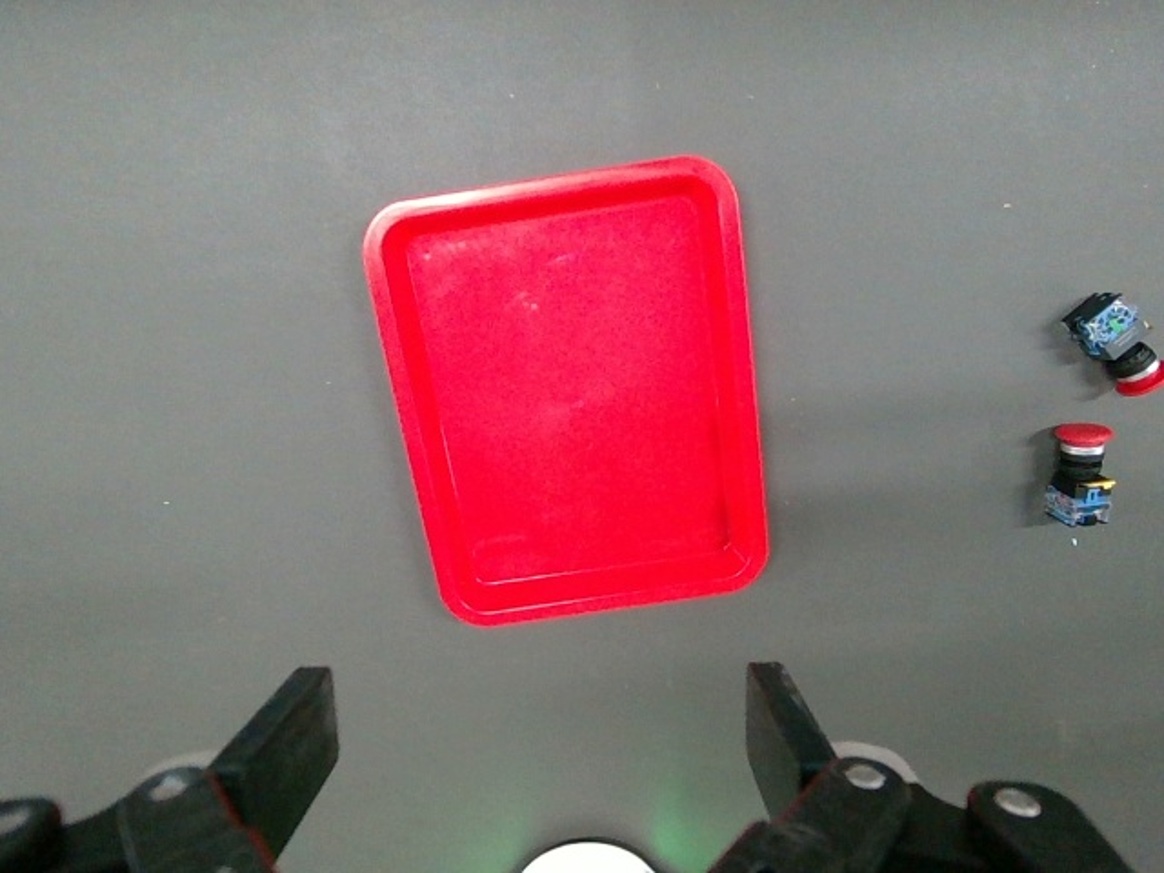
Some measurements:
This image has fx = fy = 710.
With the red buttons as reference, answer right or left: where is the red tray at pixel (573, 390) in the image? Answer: left
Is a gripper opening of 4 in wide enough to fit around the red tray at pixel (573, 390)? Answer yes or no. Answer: no
